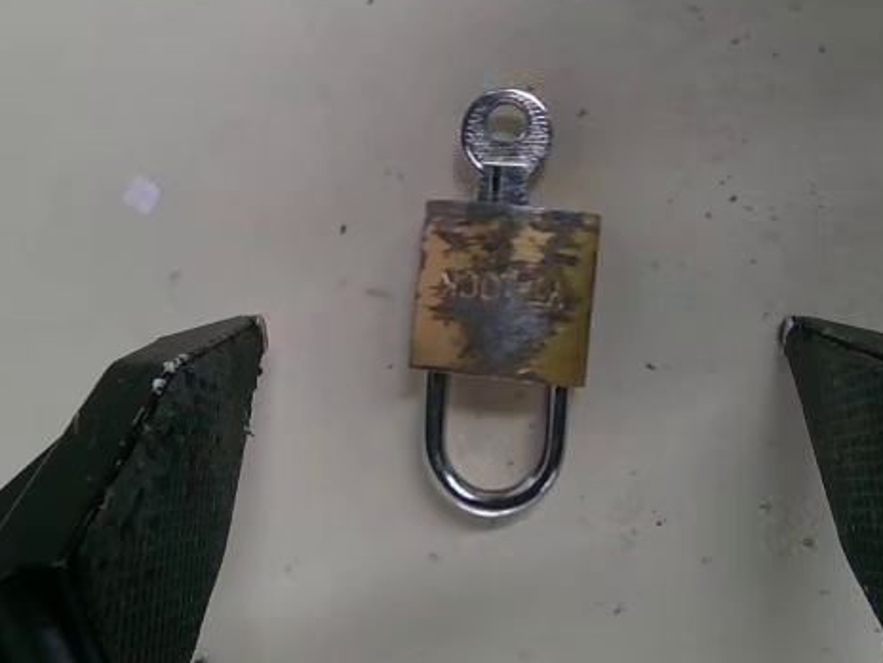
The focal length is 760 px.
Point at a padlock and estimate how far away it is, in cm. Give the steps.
Location: (505, 263)
Edge pixels: (482, 515), (524, 92)
Size in the image = √((524 − 482)² + (515 − 92)²) = 425 px
Actual size ≈ 5.9 cm
Depth = focal length × actual size / size in the image = 760 × 5.9 / 425 = 10.6 cm
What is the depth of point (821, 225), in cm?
10.3
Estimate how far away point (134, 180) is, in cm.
11.4
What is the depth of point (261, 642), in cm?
10.6
